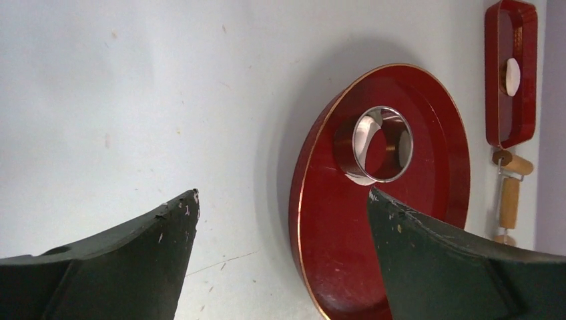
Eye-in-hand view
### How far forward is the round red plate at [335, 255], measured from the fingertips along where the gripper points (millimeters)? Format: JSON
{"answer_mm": 34}

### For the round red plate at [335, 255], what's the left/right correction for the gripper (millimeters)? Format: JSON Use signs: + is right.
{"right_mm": 53}

